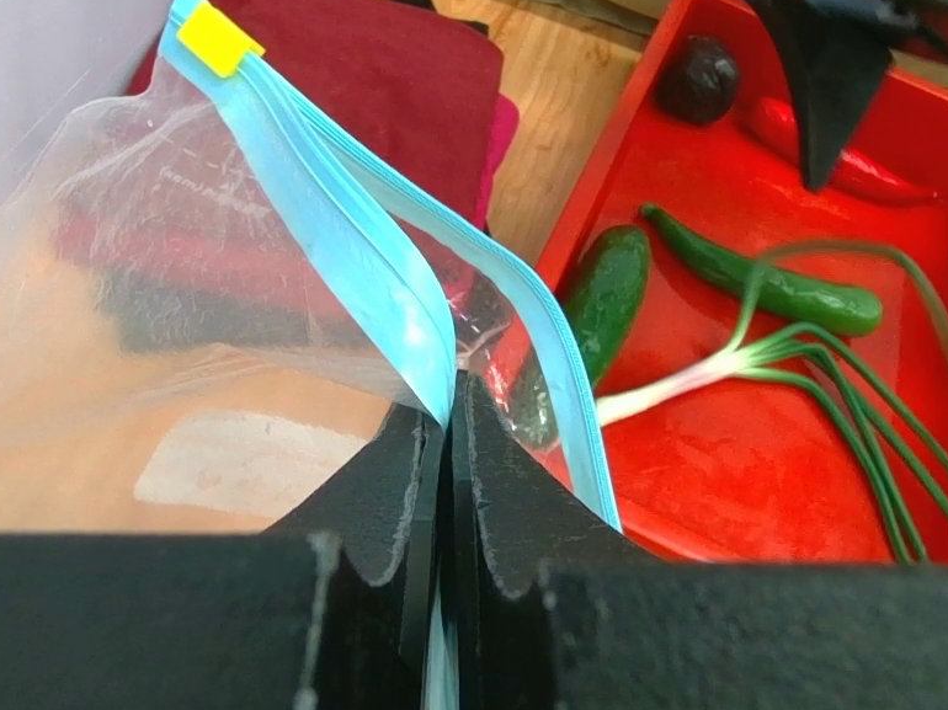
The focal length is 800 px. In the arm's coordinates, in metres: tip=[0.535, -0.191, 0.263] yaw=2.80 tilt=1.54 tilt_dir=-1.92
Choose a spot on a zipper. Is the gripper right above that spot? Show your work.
Zipper: at (341, 225)
Spot straight below the gripper: (365, 689)
Error right in the image ≈ -0.022 m
Error up in the image ≈ 0.009 m
Image right, in the arm's axes = (cos(yaw), sin(yaw)) = (cos(2.80), sin(2.80)) = (-0.942, 0.335)
Image up, in the arm's axes = (-sin(yaw), cos(yaw)) = (-0.335, -0.942)
Move = error right × image right + error up × image up = -0.022 × (-0.942, 0.335) + 0.009 × (-0.335, -0.942) = (0.018, -0.016) m
Target = tip + move = (0.535, -0.191) + (0.018, -0.016) = (0.553, -0.207) m
Distance to move = √(0.018² + (-0.016)²) = 0.024 m
Lined up (within 0.02 m)? 0.024 ≥ 0.02, so no
